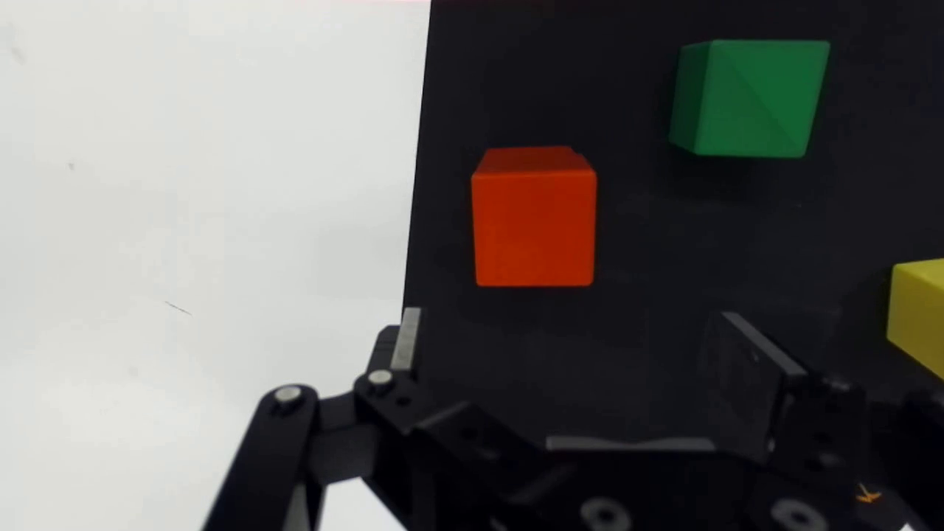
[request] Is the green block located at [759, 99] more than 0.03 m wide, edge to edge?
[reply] yep
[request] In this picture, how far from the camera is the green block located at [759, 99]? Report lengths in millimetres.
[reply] 239 mm
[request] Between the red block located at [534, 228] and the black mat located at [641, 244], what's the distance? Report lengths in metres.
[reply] 0.134 m
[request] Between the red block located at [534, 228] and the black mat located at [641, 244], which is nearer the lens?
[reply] the red block
